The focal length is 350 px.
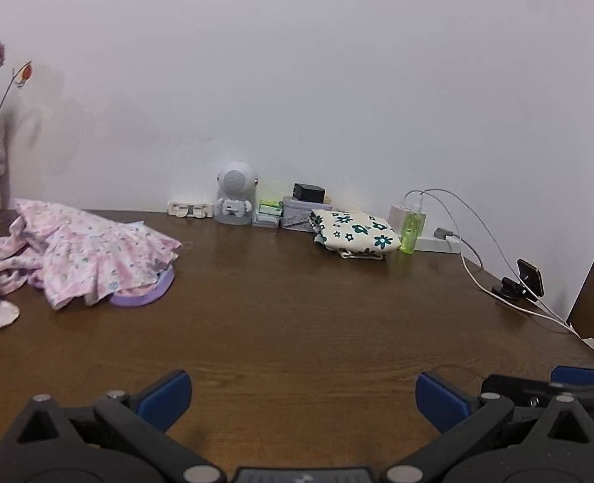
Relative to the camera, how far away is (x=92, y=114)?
0.664m

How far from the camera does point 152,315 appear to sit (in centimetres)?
32.2

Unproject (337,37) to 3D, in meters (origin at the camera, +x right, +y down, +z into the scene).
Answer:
(0.087, -0.471, 0.694)

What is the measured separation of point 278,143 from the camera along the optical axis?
747 mm

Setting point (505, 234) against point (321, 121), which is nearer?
point (321, 121)

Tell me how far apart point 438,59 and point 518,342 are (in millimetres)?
685

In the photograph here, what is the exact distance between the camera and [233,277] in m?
0.446

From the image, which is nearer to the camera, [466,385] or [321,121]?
[466,385]

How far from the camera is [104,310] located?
1.018 feet

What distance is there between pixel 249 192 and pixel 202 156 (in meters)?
0.140

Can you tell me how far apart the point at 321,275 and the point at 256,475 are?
1.470 feet

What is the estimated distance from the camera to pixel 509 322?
43.7cm

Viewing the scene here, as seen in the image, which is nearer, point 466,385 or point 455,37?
point 466,385

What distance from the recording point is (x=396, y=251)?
68.6 cm

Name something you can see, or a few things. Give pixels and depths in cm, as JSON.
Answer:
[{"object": "flowered cloth", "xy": [358, 233], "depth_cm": 59.3}, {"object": "table", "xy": [305, 310], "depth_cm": 38.4}, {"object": "pink dress", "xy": [73, 254], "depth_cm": 33.8}]

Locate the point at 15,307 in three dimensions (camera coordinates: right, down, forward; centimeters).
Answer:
(-29.8, 5.6, 27.2)

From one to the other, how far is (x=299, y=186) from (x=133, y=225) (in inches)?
15.42

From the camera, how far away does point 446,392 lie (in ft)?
0.352
